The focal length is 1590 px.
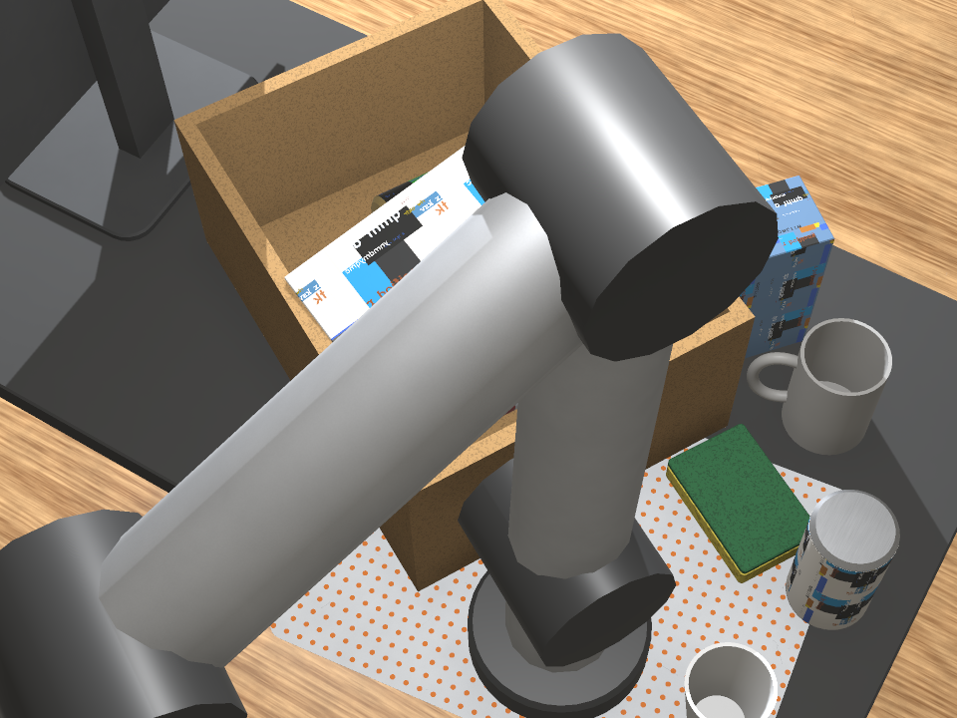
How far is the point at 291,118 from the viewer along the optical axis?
1366 mm

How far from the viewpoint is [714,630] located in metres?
1.255

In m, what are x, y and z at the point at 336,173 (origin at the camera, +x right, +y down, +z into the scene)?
(-0.130, -0.170, 1.458)

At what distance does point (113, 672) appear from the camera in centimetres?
75.0

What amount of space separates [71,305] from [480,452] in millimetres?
471

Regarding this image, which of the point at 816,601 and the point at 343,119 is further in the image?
the point at 343,119

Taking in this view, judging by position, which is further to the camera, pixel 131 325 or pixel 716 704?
pixel 131 325

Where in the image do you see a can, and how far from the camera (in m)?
[841, 558], 1.153 m

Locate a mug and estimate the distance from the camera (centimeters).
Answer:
(837, 367), 134.6 centimeters

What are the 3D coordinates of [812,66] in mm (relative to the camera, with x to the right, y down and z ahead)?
(589, -515, 2805)

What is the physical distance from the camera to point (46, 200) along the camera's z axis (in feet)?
4.831

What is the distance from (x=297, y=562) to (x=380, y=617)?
1.676 feet

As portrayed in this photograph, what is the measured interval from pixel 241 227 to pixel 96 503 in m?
1.228

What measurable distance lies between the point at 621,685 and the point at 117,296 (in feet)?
1.881

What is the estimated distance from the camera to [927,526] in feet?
4.266

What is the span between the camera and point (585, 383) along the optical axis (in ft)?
2.775

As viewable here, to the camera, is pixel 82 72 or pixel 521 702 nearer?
pixel 521 702

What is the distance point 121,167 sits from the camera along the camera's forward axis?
1490 millimetres

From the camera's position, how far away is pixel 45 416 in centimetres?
137.6
